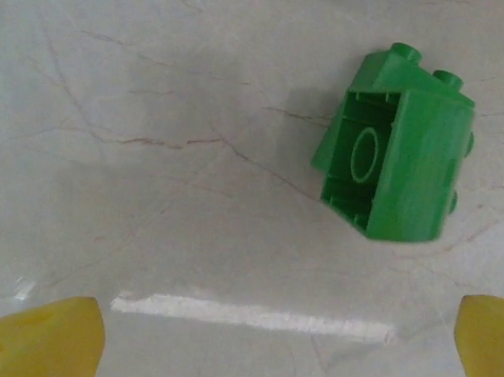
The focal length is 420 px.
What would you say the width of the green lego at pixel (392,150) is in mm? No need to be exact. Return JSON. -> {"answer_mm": 35}
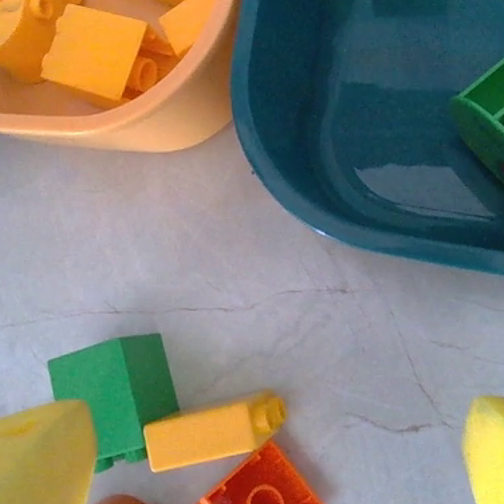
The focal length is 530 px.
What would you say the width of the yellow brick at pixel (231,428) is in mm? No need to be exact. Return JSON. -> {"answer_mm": 16}
